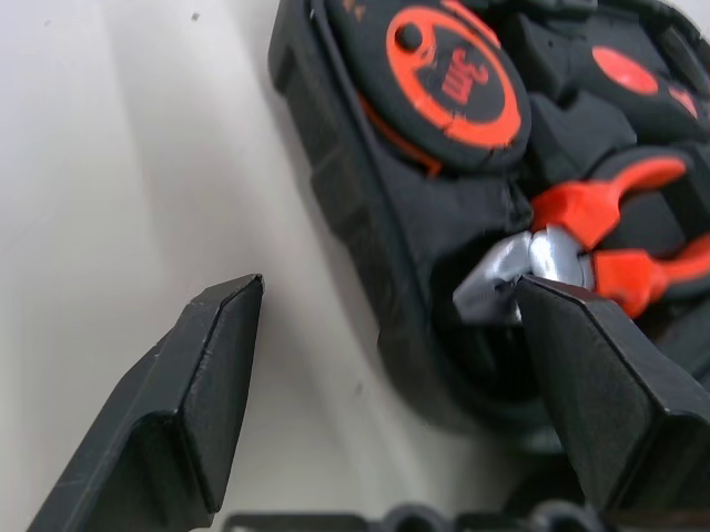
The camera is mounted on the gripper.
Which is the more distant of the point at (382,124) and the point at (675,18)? The point at (675,18).
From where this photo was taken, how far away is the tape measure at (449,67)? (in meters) 0.115 m.
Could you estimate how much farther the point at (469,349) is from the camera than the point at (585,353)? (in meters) 0.024 m.
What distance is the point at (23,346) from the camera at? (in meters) 0.082 m.
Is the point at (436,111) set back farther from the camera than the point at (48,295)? Yes.
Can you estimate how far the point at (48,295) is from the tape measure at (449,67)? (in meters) 0.108 m.
